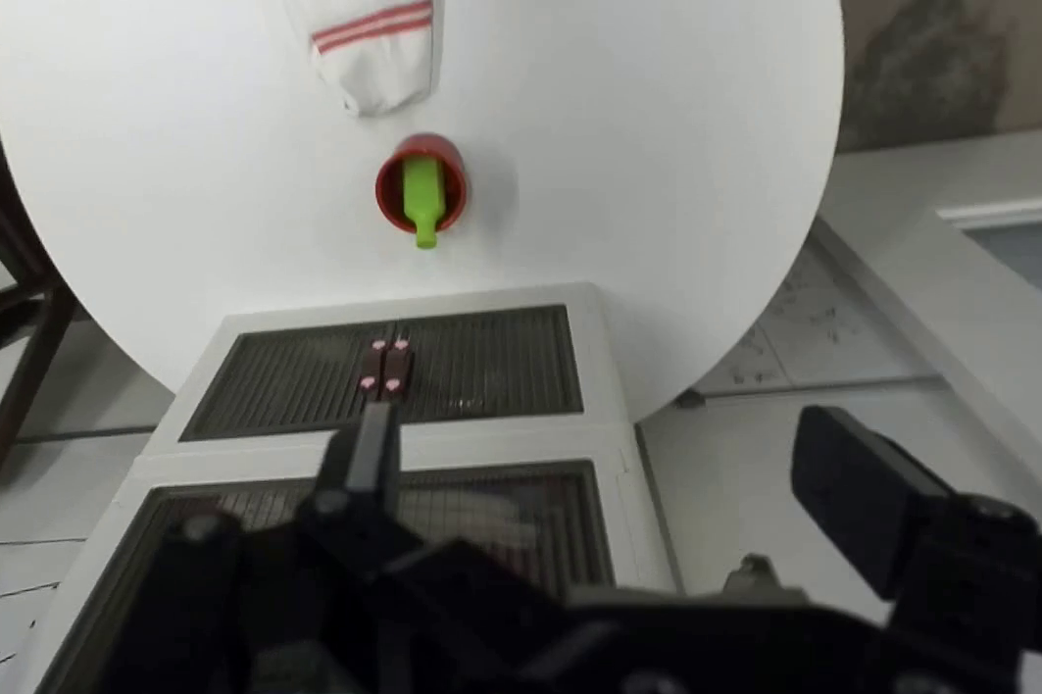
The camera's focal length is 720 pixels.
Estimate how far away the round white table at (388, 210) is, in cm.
81.1
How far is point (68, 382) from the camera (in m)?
1.511
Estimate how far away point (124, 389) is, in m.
1.459
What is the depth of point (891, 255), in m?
1.076
